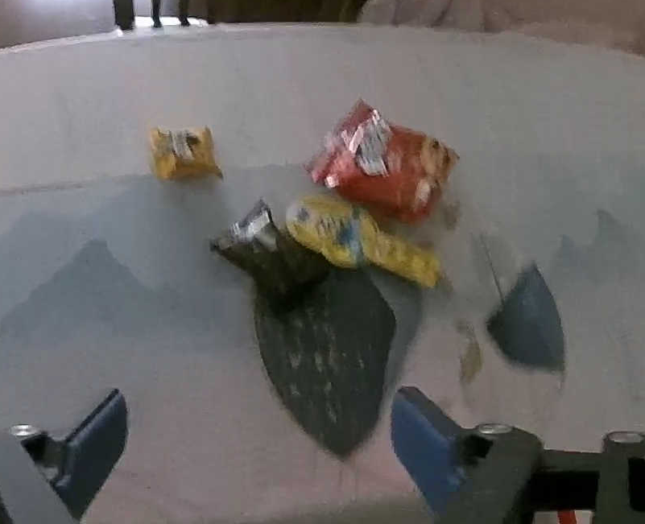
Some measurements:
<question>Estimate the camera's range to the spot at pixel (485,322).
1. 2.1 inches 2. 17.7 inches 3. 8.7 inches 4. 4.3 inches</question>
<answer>2. 17.7 inches</answer>
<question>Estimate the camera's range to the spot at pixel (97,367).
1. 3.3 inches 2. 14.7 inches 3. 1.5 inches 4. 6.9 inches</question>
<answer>2. 14.7 inches</answer>
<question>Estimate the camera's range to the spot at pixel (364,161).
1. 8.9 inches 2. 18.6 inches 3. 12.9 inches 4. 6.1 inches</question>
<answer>2. 18.6 inches</answer>
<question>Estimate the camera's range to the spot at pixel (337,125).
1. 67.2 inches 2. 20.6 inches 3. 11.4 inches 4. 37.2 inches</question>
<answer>2. 20.6 inches</answer>
